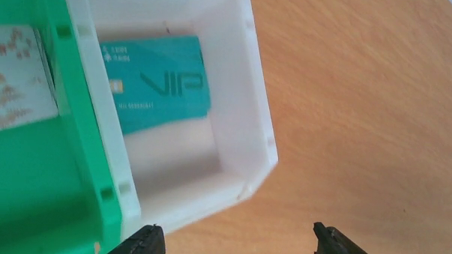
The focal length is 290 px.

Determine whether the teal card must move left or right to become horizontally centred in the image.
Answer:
right
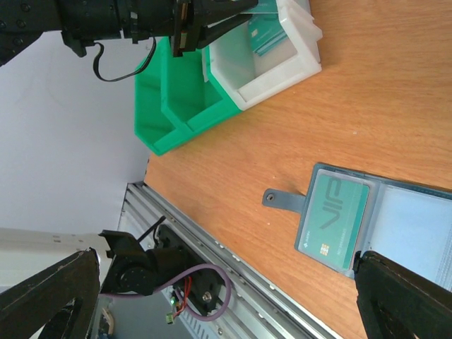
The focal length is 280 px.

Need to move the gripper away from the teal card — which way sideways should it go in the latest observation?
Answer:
left
